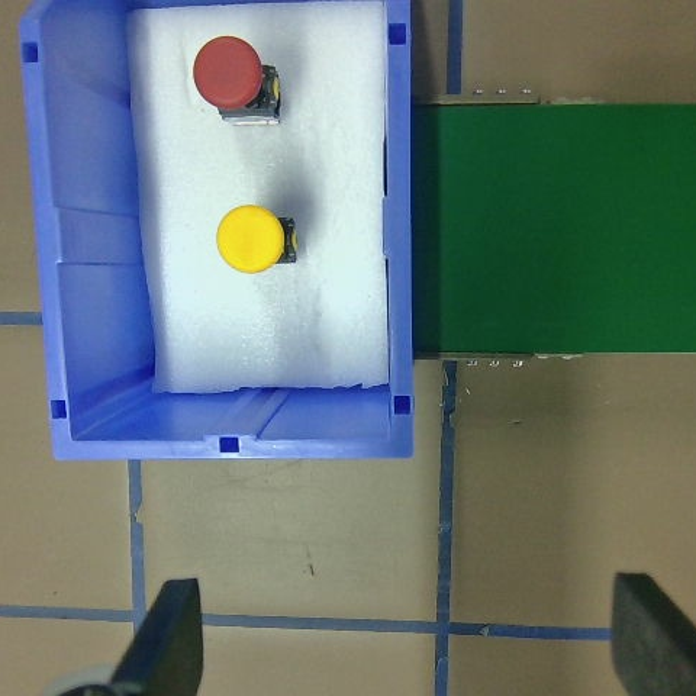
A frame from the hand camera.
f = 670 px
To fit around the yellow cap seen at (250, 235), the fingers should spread 0.037 m.
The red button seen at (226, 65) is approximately 0.037 m in width.
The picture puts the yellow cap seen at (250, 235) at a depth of 0.379 m.
